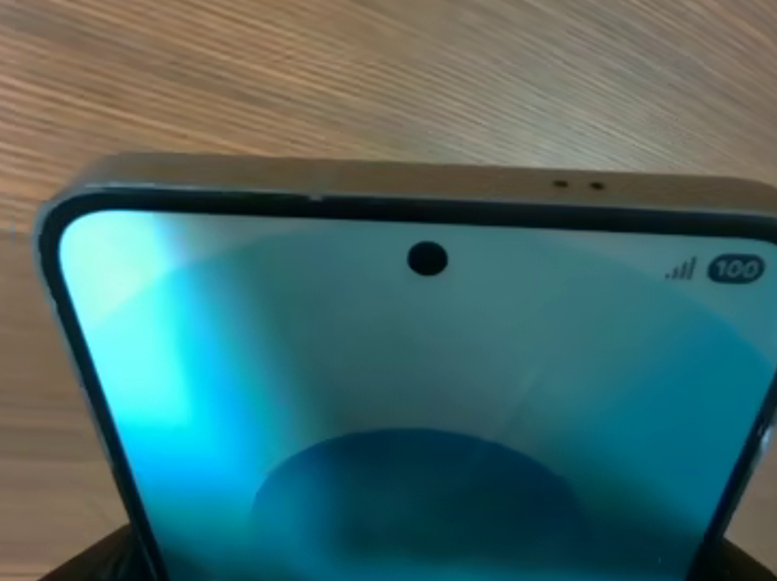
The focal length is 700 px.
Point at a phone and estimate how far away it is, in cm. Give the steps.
Location: (435, 366)
Edges: (97, 423), (759, 447)
Span in pixels = sqrt((759 - 97)^2 + (447 - 423)^2) = 662 px
True span ≈ 7.1 cm
Depth = focal length * true span / span in pixels = 700 * 7.1 / 662 = 7.5 cm
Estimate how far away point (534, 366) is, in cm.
7.0
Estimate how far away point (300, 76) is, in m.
0.206
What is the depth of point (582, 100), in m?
0.251
